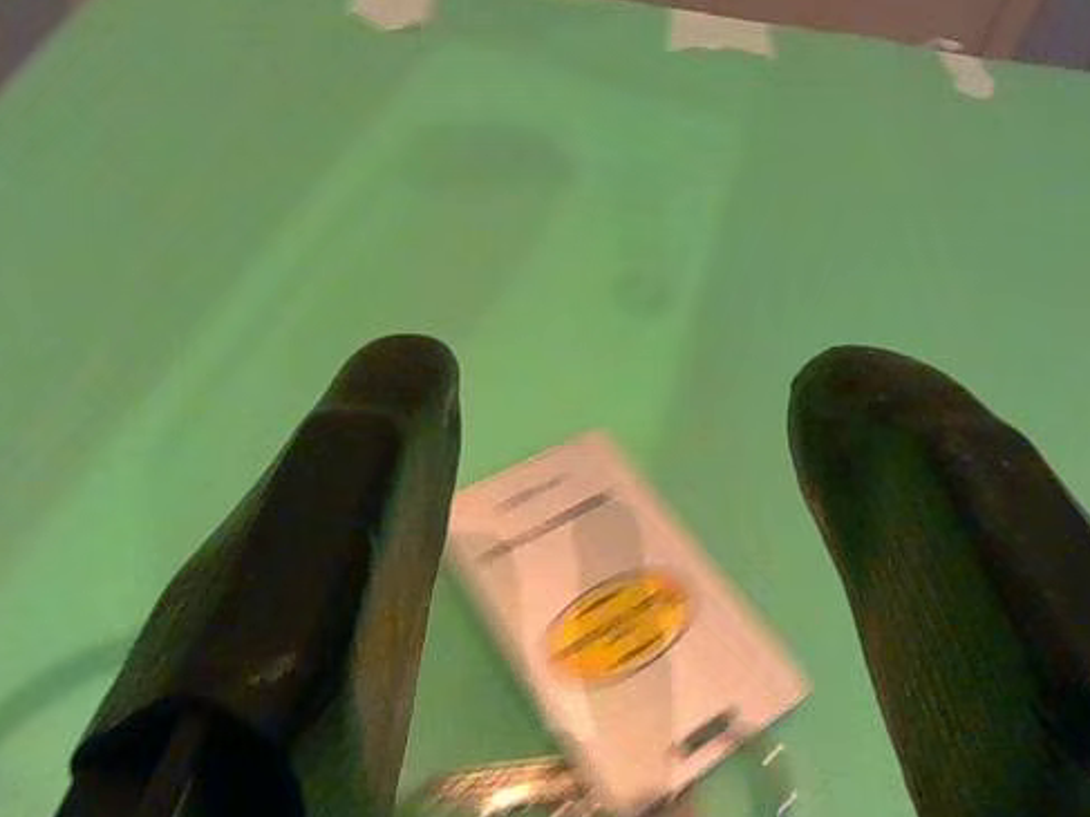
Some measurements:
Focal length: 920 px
Input: Could you tell me whether the small white card would fit into a gap 3.9 centimeters wide? Return JSON.
Output: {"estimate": false}
Input: real length of the small white card, in cm? Return JSON.
Output: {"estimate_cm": 8.3}
Input: What's the z-distance of the small white card from the camera, in cm? Return JSON.
Output: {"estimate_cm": 20.3}
